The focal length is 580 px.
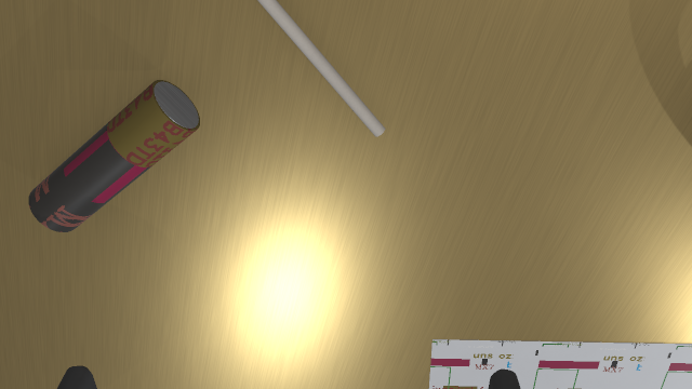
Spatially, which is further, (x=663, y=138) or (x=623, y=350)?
(x=623, y=350)

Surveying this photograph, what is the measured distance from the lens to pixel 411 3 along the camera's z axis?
18.6 cm

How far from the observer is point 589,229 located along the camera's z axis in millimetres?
228

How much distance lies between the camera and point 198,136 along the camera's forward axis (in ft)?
0.706

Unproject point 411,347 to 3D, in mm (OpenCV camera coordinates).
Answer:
(30, 70, 267)

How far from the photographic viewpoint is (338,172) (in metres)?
0.220

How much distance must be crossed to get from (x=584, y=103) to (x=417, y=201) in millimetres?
69

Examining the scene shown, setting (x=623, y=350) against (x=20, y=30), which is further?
(x=623, y=350)

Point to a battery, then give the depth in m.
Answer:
[115, 157], 0.197 m

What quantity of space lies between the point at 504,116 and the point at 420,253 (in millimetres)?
67

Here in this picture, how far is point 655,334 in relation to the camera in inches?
10.05

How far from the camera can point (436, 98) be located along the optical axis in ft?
0.666

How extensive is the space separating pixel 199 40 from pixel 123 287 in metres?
0.121

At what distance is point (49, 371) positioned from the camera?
28.8 cm

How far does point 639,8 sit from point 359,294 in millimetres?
150

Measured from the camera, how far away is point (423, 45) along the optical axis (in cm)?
19.3

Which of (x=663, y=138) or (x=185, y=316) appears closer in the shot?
(x=663, y=138)

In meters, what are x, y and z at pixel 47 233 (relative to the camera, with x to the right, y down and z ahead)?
(-0.125, 0.016, 0.243)
